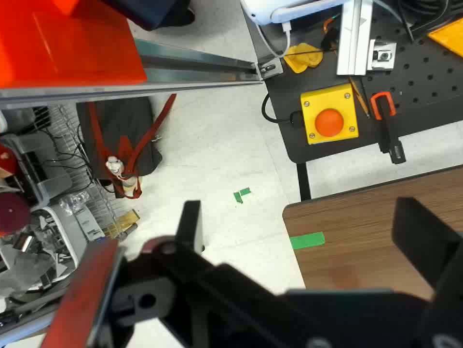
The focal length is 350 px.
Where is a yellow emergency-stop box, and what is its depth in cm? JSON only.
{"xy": [329, 118], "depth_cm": 50.4}
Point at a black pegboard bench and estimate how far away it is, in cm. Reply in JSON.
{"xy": [457, 92], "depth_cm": 51.4}
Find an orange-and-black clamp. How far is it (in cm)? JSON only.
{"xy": [388, 131], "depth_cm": 53.0}
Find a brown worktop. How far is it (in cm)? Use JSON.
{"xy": [361, 217], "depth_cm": 61.0}
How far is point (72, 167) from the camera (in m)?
1.488
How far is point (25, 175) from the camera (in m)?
1.279
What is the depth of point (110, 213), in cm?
159.4
